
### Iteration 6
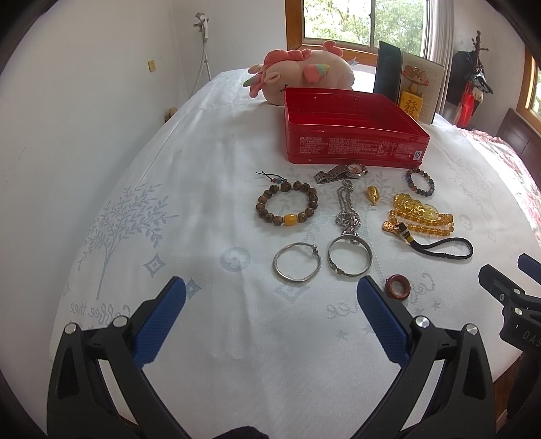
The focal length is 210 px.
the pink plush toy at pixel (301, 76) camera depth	16.5 in

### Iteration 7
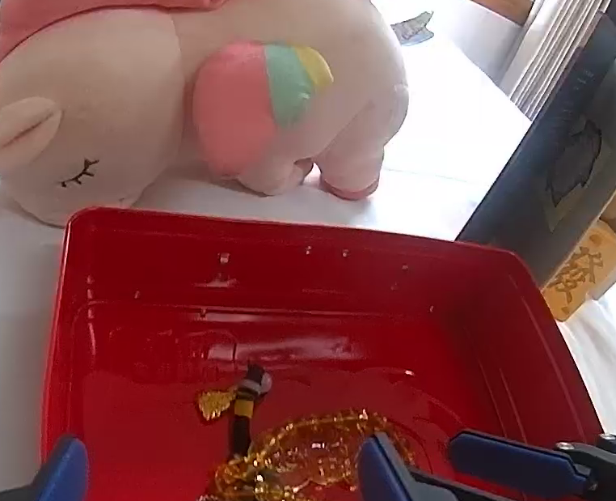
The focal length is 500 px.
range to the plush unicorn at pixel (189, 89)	8.9 in

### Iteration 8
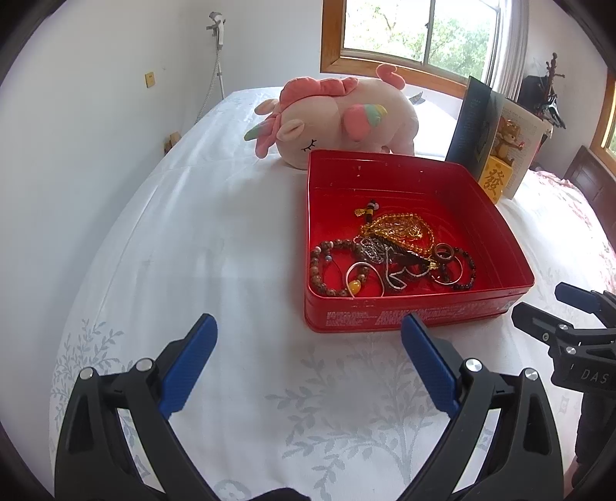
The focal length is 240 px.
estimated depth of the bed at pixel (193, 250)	11.0 in
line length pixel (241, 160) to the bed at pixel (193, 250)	8.9 in
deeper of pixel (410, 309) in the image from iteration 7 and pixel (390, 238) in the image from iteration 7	pixel (410, 309) in the image from iteration 7
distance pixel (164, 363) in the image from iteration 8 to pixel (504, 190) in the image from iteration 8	23.8 in
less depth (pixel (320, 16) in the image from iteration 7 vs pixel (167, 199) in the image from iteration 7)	pixel (320, 16) in the image from iteration 7
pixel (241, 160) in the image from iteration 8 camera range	16.5 in
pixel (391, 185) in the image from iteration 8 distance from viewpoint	13.7 in
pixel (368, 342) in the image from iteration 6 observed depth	5.9 in
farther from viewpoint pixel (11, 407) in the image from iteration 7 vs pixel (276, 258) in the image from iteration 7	pixel (276, 258) in the image from iteration 7
